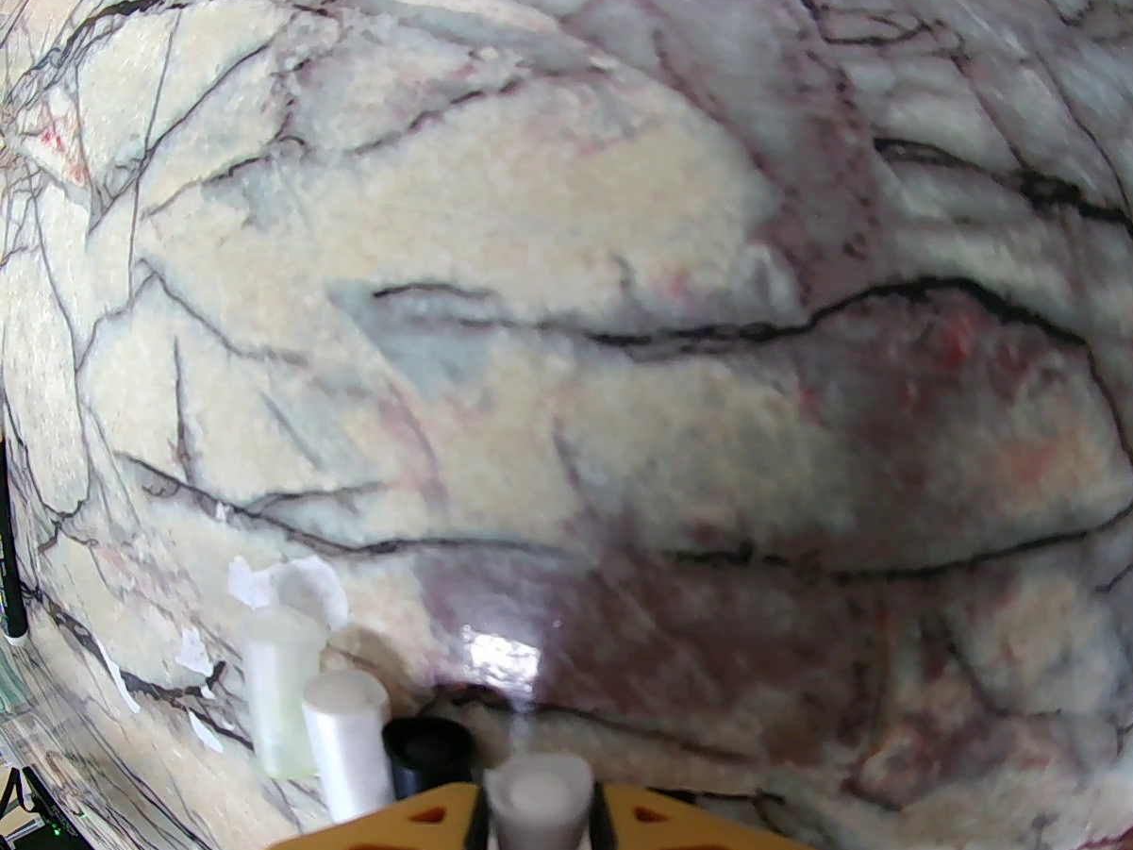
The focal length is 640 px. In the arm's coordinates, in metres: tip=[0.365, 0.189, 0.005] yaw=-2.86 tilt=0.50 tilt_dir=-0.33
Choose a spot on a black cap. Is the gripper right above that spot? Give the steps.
Black cap: at (429, 751)
Going straight down, the gripper lands at: (558, 762)
Offset right in the picture ≈ -0.020 m
Offset up in the picture ≈ 0.000 m
Picture right, in the arm's axes = (cos(yaw), sin(yaw)) = (cos(-2.86), sin(-2.86)) = (-0.961, -0.278)
Picture up, in the arm's axes = (-sin(yaw), cos(yaw)) = (0.278, -0.961)
Move = offset right × picture right + offset up × picture up = -0.020 × (-0.961, -0.278) + 0.000 × (0.278, -0.961) = (0.019, 0.006) m
Target = tip + move = (0.365, 0.189) + (0.019, 0.006) = (0.384, 0.195) m
Length of the move = √(0.019² + 0.006²) = 0.01992 m
Lined up (within 0.02 m)? 0.01992 < 0.02, so yes
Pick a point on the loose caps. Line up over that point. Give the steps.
Loose caps: at (344, 741)
Going straight down, the gripper lands at: (558, 762)
Offset right in the picture ≈ -0.037 m
Offset up in the picture ≈ -0.004 m
Picture right, in the arm's axes = (cos(yaw), sin(yaw)) = (cos(-2.86), sin(-2.86)) = (-0.961, -0.278)
Picture up, in the arm's axes = (-sin(yaw), cos(yaw)) = (0.278, -0.961)
Move = offset right × picture right + offset up × picture up = -0.037 × (-0.961, -0.278) + (-0.004) × (0.278, -0.961) = (0.034, 0.014) m
Target = tip + move = (0.365, 0.189) + (0.034, 0.014) = (0.399, 0.203) m
Length of the move = √(0.034² + 0.014²) = 0.037 m
Lined up to begin with (within 0.02 m)? 0.037 ≥ 0.02, so no
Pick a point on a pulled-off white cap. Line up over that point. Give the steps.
Pulled-off white cap: at (538, 831)
Going straight down, the gripper lands at: (558, 762)
Offset right in the picture ≈ 0.001 m
Offset up in the picture ≈ -0.007 m
Picture right, in the arm's axes = (cos(yaw), sin(yaw)) = (cos(-2.86), sin(-2.86)) = (-0.961, -0.278)
Picture up, in the arm's axes = (-sin(yaw), cos(yaw)) = (0.278, -0.961)
Move = offset right × picture right + offset up × picture up = 0.001 × (-0.961, -0.278) + (-0.007) × (0.278, -0.961) = (-0.003, 0.006) m
Target = tip + move = (0.365, 0.189) + (-0.003, 0.006) = (0.362, 0.195) m
Length of the move = √((-0.003)² + 0.006²) = 0.007 m
Lined up to begin with (within 0.02 m)? 0.007 < 0.02, so yes
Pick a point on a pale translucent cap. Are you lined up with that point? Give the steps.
Pale translucent cap: at (278, 694)
Going straight down, the gripper lands at: (558, 762)
Offset right in the picture ≈ -0.062 m
Offset up in the picture ≈ -0.006 m, after correcting for the viewing angle (in raw pixels, the point is above the landing spot)
Picture right, in the arm's axes = (cos(yaw), sin(yaw)) = (cos(-2.86), sin(-2.86)) = (-0.961, -0.278)
Picture up, in the arm's axes = (-sin(yaw), cos(yaw)) = (0.278, -0.961)
Move = offset right × picture right + offset up × picture up = -0.062 × (-0.961, -0.278) + (-0.006) × (0.278, -0.961) = (0.058, 0.023) m
Target = tip + move = (0.365, 0.189) + (0.058, 0.023) = (0.423, 0.212) m
Length of the move = √(0.058² + 0.023²) = 0.062 m
Lined up (within 0.02 m)? 0.062 ≥ 0.02, so no
